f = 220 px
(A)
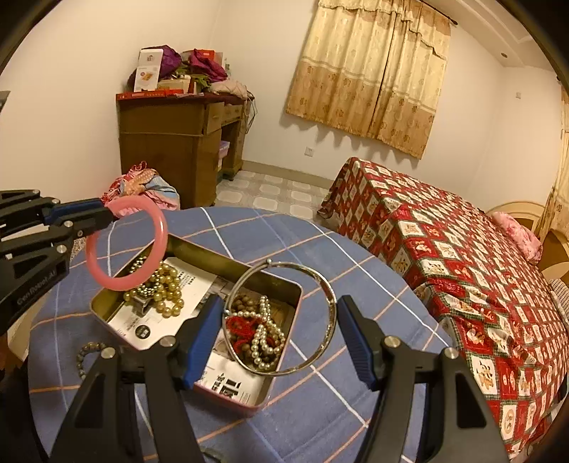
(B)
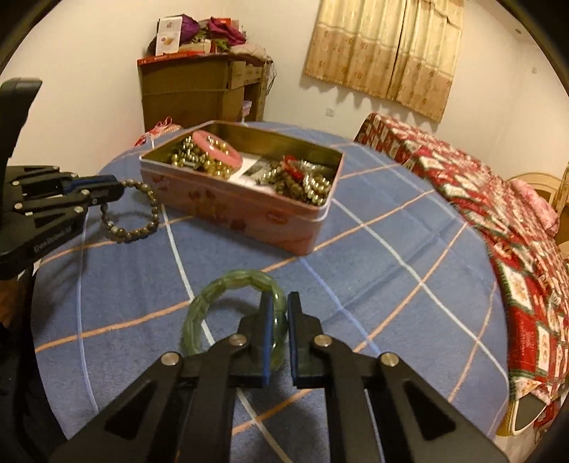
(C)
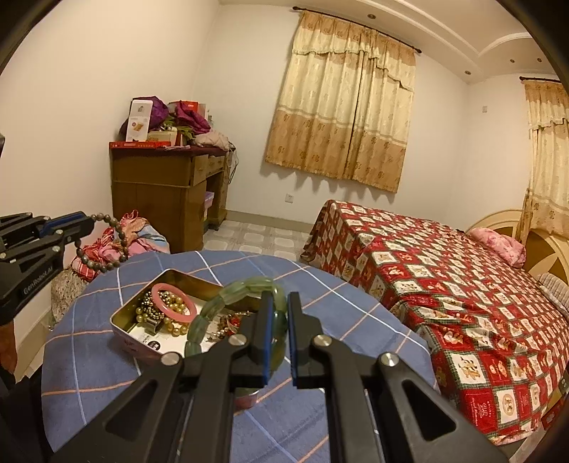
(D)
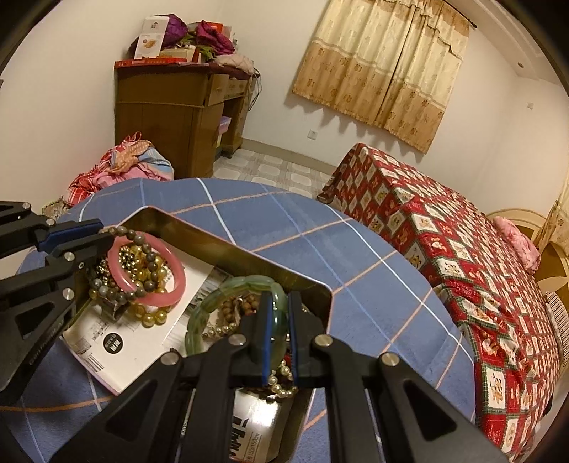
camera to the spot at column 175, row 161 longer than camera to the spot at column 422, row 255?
yes
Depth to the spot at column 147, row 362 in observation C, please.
about 0.200 m
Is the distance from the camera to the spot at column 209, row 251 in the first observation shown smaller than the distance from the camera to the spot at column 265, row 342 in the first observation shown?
no
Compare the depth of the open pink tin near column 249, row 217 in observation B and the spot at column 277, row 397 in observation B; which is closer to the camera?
the spot at column 277, row 397 in observation B
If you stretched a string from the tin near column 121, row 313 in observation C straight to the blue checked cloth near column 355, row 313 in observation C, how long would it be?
about 0.383 m
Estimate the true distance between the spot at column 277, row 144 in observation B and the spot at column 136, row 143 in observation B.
about 1.200 m
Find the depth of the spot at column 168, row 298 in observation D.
about 0.159 m
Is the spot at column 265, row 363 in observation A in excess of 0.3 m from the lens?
no
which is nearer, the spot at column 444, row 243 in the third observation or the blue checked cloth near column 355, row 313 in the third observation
the blue checked cloth near column 355, row 313 in the third observation
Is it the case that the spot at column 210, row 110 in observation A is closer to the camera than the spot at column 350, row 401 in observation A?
no
